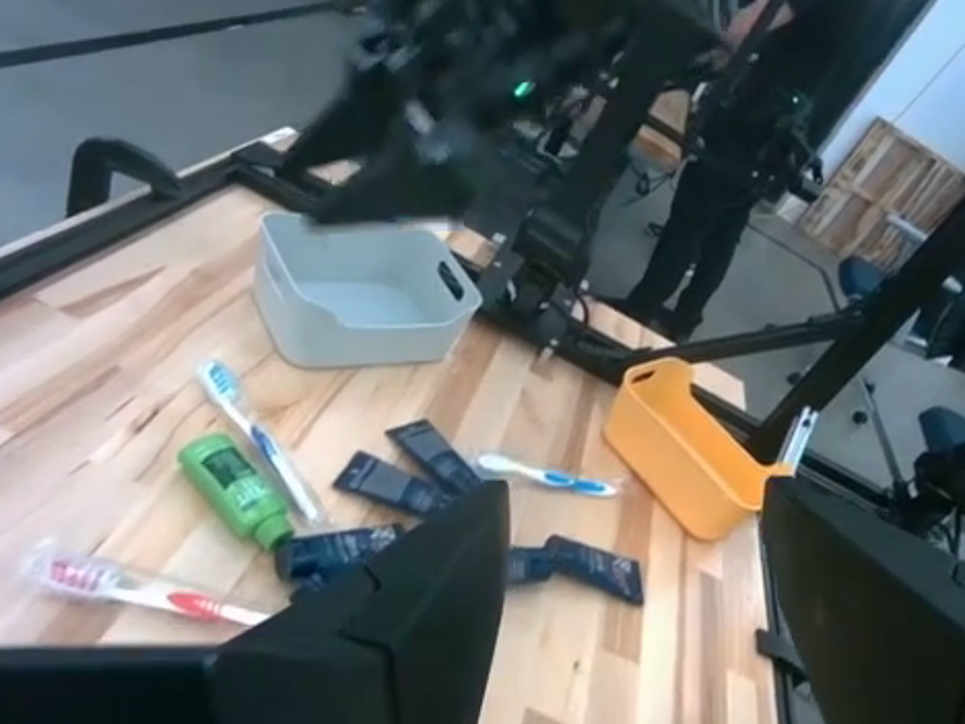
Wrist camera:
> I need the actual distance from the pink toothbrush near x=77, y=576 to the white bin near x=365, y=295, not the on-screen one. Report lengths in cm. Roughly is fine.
41 cm
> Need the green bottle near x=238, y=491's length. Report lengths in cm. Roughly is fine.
10 cm
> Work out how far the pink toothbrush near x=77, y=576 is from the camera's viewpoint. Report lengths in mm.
393 mm
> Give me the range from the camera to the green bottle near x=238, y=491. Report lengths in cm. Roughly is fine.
47 cm
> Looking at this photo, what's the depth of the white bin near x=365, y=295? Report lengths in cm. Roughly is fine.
74 cm
